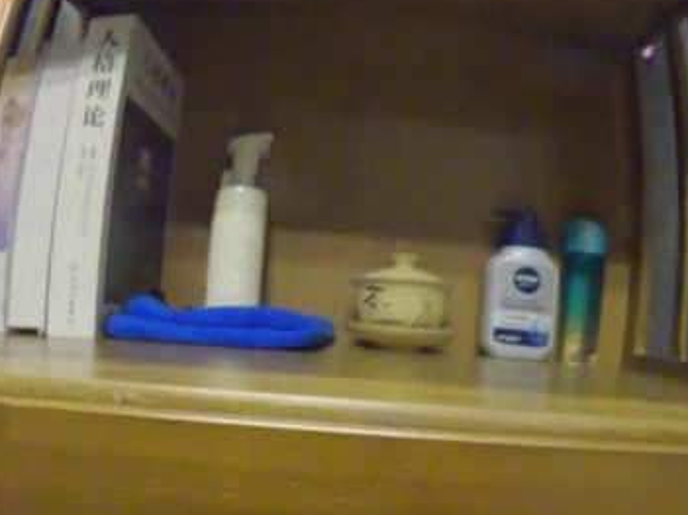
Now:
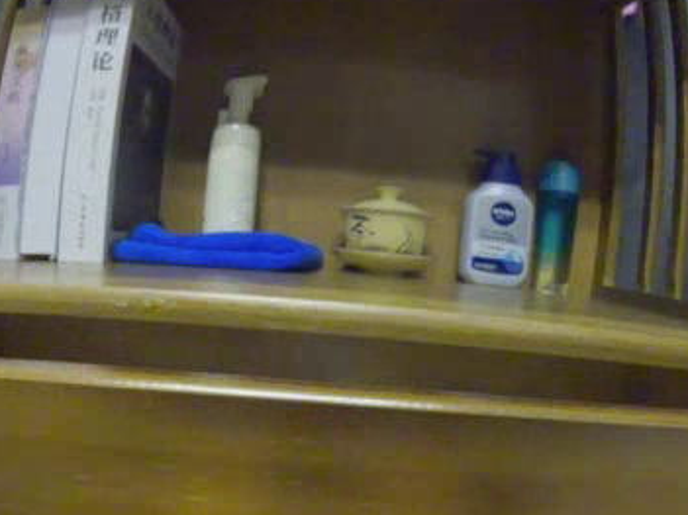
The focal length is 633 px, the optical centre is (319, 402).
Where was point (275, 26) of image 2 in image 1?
[280, 78]
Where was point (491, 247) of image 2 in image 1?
[514, 317]
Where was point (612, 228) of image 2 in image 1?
[642, 290]
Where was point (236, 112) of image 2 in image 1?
[240, 173]
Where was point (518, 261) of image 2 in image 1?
[543, 331]
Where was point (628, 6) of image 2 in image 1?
[648, 47]
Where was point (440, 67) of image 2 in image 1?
[454, 121]
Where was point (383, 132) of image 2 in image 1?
[396, 192]
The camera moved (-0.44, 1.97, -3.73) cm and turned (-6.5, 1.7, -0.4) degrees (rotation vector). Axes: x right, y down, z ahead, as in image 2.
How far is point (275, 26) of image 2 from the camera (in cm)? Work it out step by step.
In image 1: (280, 78)
Lens distortion: too large to triangulate
Depth by eye ~ 50.1 cm
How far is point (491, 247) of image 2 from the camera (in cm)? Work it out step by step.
In image 1: (514, 317)
Lens distortion: too large to triangulate
Depth by eye ~ 52.3 cm
